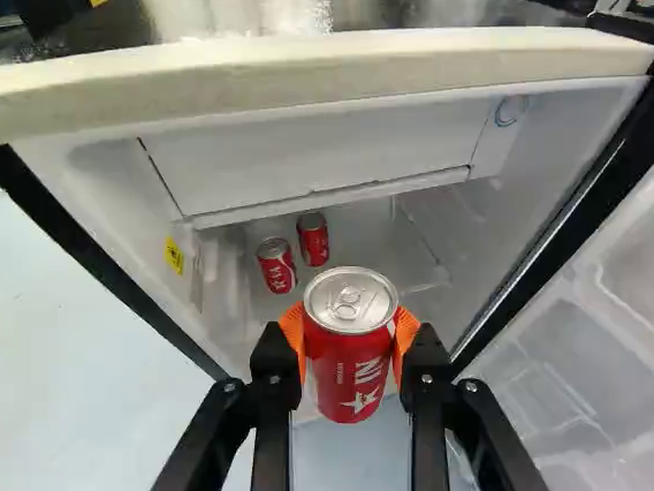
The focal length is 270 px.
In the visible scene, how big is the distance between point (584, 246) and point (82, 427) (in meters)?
1.14

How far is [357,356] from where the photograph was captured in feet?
0.52

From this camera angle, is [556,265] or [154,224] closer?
[154,224]

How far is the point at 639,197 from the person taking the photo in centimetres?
19.2

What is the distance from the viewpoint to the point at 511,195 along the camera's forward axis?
1.127 ft

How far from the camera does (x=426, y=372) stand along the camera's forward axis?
126 millimetres

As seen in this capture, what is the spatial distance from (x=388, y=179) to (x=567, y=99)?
0.18 meters

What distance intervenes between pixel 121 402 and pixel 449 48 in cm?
105.5

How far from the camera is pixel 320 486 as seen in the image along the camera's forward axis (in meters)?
0.61

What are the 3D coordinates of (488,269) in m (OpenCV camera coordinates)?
(0.259, 0.038, 0.417)

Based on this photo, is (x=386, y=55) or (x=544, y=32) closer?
(x=386, y=55)

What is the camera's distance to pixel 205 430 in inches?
4.03

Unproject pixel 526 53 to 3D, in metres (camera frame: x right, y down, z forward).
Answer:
(0.125, -0.120, 0.168)

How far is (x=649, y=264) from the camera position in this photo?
20.5cm

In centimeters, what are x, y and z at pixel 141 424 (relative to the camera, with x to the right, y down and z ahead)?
(-49.7, 48.0, 74.1)

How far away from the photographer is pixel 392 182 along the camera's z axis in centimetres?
33.0

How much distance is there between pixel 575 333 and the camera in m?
0.25

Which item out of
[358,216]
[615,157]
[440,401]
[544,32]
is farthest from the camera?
[358,216]

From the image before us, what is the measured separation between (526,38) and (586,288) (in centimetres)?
21.5

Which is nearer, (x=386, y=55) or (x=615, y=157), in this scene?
(x=386, y=55)

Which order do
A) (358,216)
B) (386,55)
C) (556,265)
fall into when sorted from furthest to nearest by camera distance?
(358,216) > (556,265) > (386,55)

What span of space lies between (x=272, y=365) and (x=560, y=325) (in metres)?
0.31

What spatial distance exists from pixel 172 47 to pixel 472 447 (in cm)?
24.7
